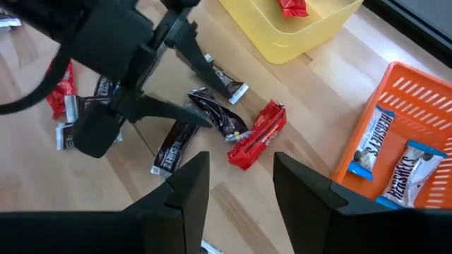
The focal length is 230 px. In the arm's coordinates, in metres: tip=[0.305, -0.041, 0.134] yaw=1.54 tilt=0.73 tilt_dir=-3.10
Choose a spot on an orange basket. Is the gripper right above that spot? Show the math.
Orange basket: pixel (395, 155)
Where the gripper would land: (244, 192)
Gap right in the picture ≈ 0.169 m
Gap up in the picture ≈ 0.039 m
Picture right, in the arm's axes = (cos(yaw), sin(yaw)) = (cos(1.54), sin(1.54)) = (0.031, 1.000)
Picture up, in the arm's axes = (-sin(yaw), cos(yaw)) = (-1.000, 0.031)
Move = gap right × picture right + gap up × picture up = 0.169 × (0.031, 1.000) + 0.039 × (-1.000, 0.031) = (-0.034, 0.170) m
New position = tip + move = (0.305, -0.041) + (-0.034, 0.170) = (0.271, 0.129) m
Length of the move = √((-0.034)² + 0.170²) = 0.173 m
Lined up (within 0.02 m)? 0.173 ≥ 0.02, so no
